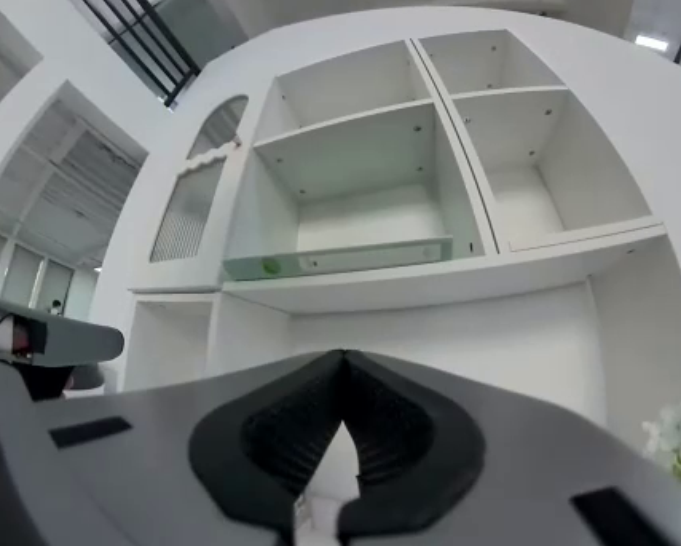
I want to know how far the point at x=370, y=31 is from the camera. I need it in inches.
about 38.7 in
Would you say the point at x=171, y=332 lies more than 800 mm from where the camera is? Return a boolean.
false
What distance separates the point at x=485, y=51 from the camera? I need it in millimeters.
about 440 mm
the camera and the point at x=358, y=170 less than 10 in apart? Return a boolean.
false
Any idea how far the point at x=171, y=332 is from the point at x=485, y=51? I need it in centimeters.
about 114.4 cm
